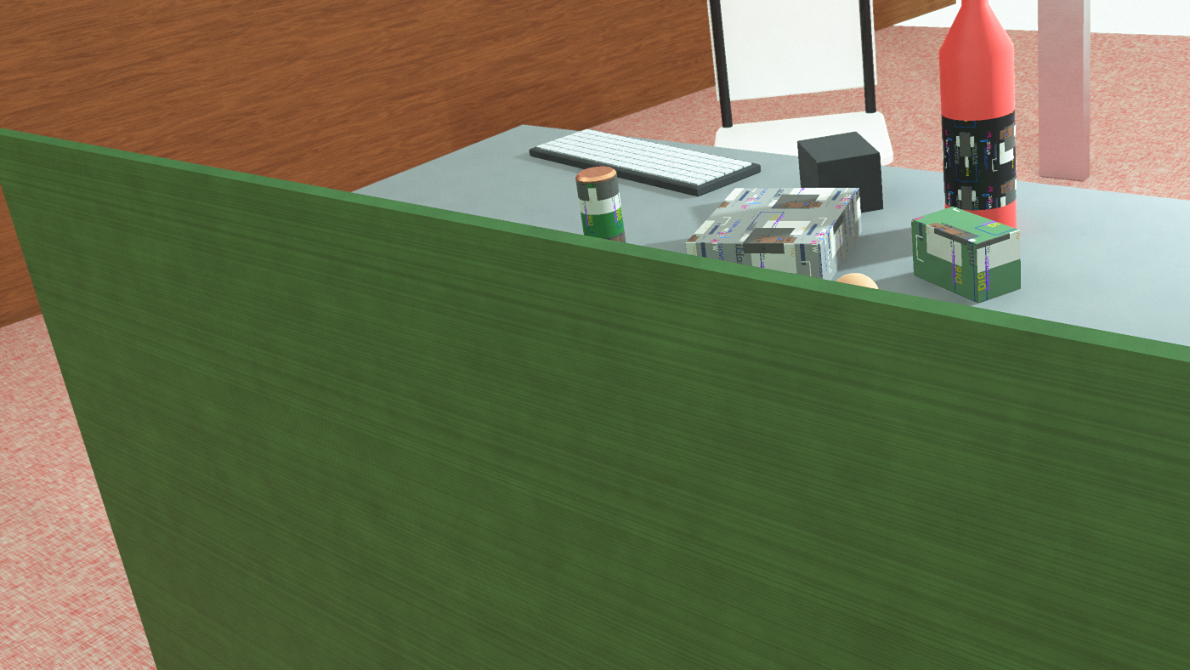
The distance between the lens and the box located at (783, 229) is 1.7 metres.
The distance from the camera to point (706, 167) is 2.1 metres.
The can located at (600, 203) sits 1.7 metres from the camera.
